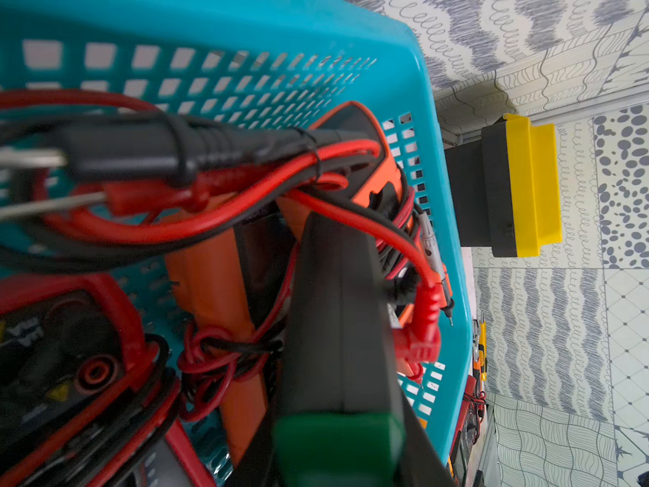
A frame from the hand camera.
jaw tip to the red-cased multimeter distance: 8.2cm.
finger-to-turquoise basket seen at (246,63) gap: 11.6cm.
